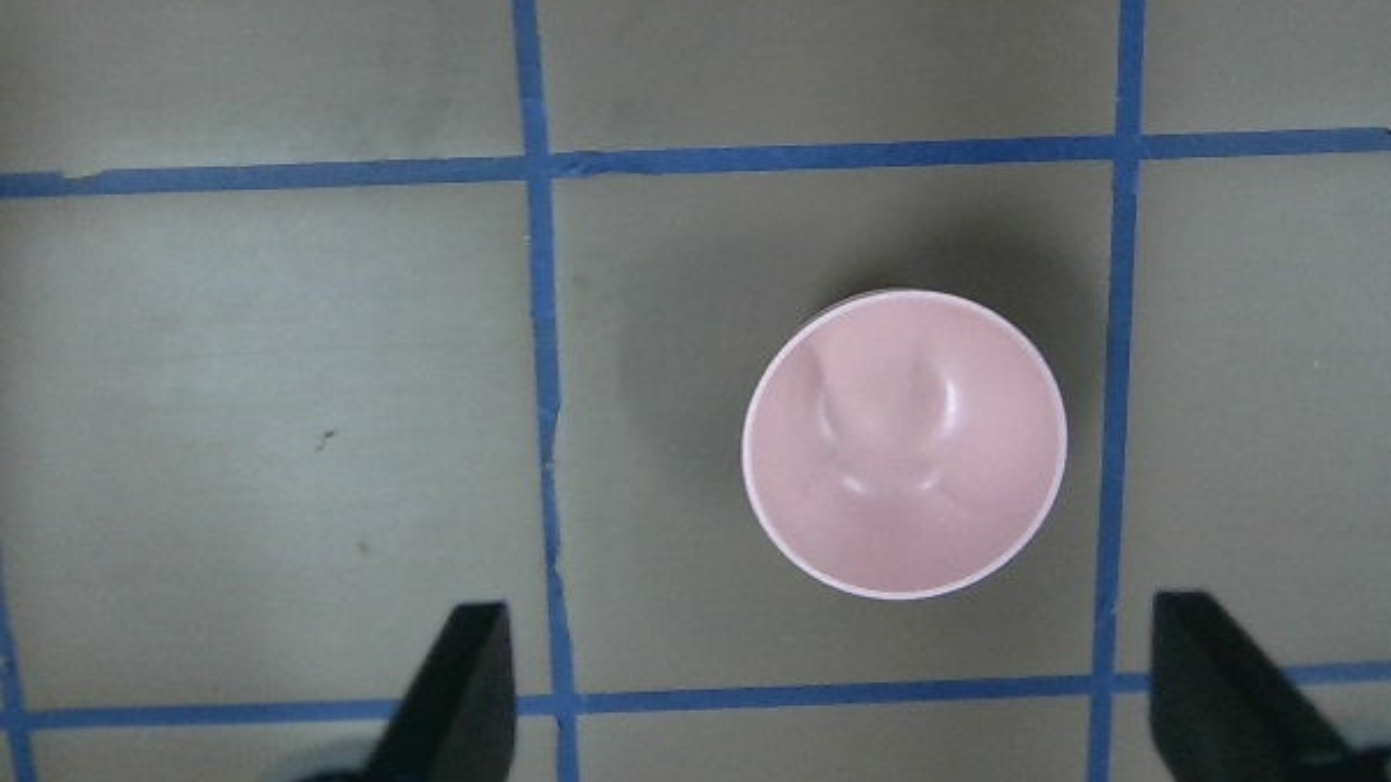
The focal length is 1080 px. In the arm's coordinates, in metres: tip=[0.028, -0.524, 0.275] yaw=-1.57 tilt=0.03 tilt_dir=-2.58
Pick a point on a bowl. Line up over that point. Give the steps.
Bowl: at (903, 438)
Spot straight below the gripper: (770, 289)
Gap right in the image ≈ 0.053 m
Gap up in the image ≈ -0.064 m
Image right, in the arm's axes = (cos(yaw), sin(yaw)) = (cos(-1.57), sin(-1.57)) = (0.001, -1.000)
Image up, in the arm's axes = (-sin(yaw), cos(yaw)) = (1.000, 0.001)
Move = gap right × image right + gap up × image up = 0.053 × (0.001, -1.000) + (-0.064) × (1.000, 0.001) = (-0.064, -0.053) m
Target = tip + move = (0.028, -0.524) + (-0.064, -0.053) = (-0.036, -0.577) m
Distance to move = √((-0.064)² + (-0.053)²) = 0.083 m
Lined up before the move (within 0.02 m)? 0.083 ≥ 0.02, so no
